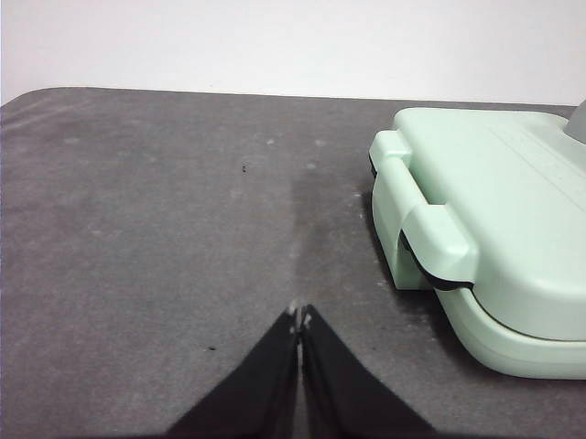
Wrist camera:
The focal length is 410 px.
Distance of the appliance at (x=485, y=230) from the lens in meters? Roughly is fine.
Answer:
0.22
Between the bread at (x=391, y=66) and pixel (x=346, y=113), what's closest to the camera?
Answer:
Not found.
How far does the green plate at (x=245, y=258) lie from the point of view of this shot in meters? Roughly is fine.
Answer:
No green plate visible.
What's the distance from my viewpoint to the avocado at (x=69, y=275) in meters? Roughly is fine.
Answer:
Can't see any avocado.
